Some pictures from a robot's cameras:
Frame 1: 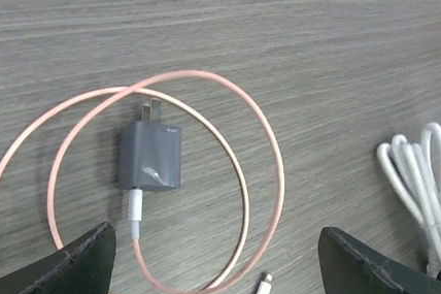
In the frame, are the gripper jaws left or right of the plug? right
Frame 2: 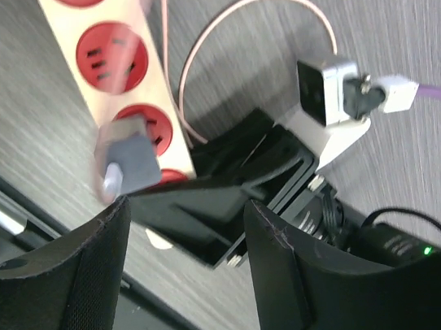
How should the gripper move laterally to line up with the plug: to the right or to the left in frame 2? right
